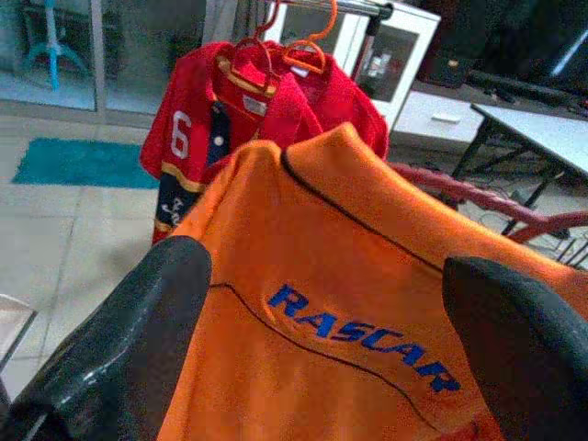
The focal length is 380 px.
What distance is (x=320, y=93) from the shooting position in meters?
0.584

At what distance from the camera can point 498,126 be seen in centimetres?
105.0

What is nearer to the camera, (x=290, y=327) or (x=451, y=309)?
(x=451, y=309)

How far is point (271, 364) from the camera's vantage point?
0.225 meters

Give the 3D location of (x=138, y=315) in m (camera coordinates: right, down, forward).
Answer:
(-0.028, 0.017, 0.065)

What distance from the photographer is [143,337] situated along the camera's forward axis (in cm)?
6.4

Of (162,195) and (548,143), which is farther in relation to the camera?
(548,143)

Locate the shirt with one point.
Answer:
(349, 303)

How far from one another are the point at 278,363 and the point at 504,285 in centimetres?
17.4

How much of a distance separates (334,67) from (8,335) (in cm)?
95.5

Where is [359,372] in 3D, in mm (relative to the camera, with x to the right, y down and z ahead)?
(36, 90, 220)

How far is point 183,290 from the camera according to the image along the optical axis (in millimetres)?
84

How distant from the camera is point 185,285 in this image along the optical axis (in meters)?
0.085

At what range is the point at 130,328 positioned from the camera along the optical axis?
0.062 m

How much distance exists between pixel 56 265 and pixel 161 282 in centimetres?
118.8

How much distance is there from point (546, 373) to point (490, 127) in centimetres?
117.5

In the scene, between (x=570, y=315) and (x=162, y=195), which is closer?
(x=570, y=315)

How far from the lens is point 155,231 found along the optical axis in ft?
2.435
